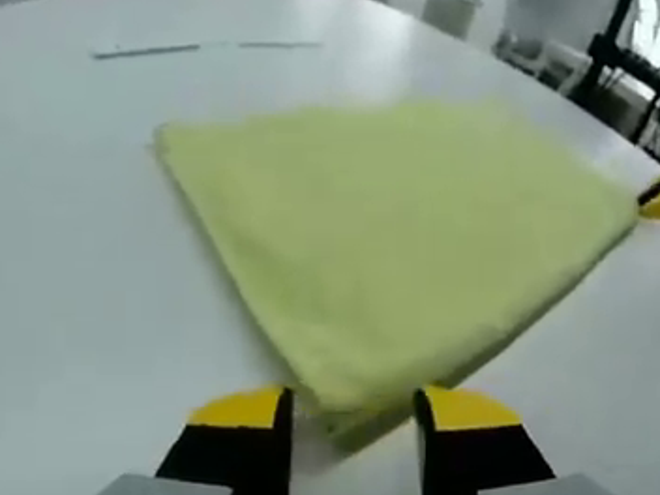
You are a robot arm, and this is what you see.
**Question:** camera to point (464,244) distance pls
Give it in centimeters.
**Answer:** 22.1 centimeters

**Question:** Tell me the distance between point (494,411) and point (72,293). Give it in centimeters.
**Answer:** 16.9 centimeters

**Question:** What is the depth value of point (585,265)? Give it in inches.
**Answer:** 9.0 inches

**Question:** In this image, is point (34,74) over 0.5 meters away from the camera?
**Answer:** no

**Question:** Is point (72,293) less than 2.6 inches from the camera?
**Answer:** no

